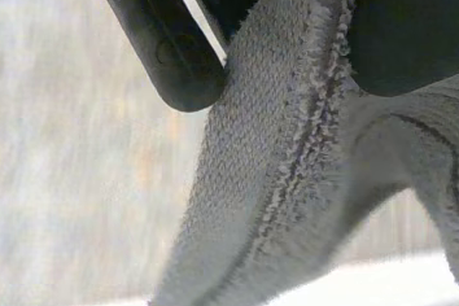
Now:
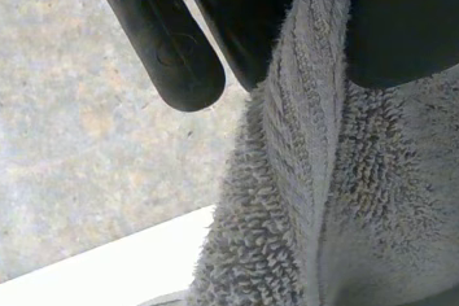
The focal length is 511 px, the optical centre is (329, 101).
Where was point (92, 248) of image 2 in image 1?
[103, 305]
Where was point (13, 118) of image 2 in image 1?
[62, 147]
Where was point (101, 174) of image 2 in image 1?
[134, 224]
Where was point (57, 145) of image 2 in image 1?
[97, 184]
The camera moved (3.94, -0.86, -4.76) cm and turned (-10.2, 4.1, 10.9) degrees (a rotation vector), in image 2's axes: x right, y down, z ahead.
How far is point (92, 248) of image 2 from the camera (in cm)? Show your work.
Same point in image 1: (103, 305)
Lens distortion: small
Corrected for the turn = (103, 305) rotated by (10.2, -4.1, -10.9) degrees = (107, 251)
Parallax in x = 107 − 92 = 15 px
Pixels from centre = 107 − 329 = -222 px
Depth = (focal length × move right − pixels from centre × move ahead) ÷ parallax = (511 × 3.94 − (-222) × (-4.76)) ÷ 15 = (2013.34 − 1056.72) ÷ 15 = 956.62 ÷ 15 = 63.8 cm
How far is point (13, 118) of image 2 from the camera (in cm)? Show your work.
Same point in image 1: (62, 147)
Lens distortion: small
Corrected for the turn = (62, 147) rotated by (10.2, -4.1, -10.9) degrees = (22, 111)
Parallax in x = 22 − 13 = 9 px, too small to triangulate
Depth ≈ 59.1 cm
